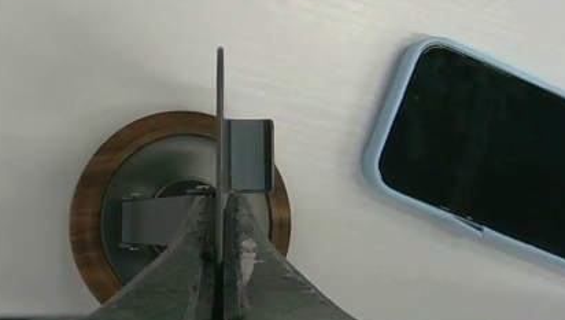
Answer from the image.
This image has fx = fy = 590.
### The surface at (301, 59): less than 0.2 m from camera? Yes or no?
No

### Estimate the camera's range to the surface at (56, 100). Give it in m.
0.246

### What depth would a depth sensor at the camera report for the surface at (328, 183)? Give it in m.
0.274

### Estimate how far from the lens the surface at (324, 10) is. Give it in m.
0.269

